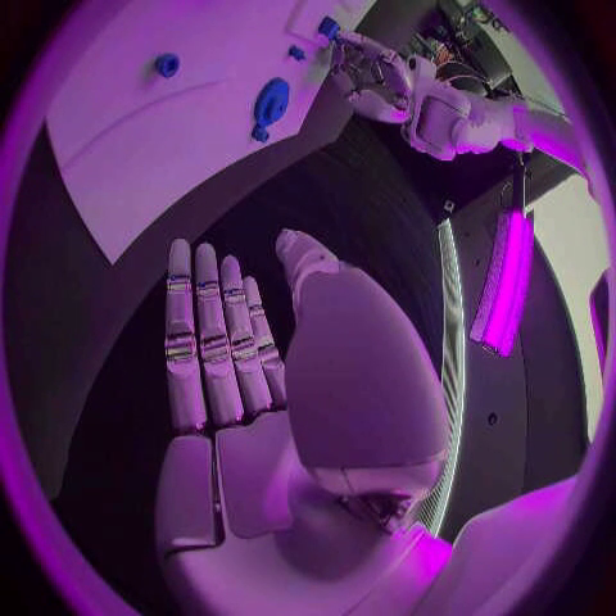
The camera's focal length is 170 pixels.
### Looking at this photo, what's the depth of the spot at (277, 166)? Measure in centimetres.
approx. 38.7 cm

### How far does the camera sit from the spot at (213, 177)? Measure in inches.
approx. 8.5 in

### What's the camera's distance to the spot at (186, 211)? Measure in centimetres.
approx. 20.8 cm

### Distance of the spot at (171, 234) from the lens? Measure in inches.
approx. 8.1 in

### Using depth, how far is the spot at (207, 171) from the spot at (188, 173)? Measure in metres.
approx. 0.035 m

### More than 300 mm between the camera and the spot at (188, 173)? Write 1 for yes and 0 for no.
0

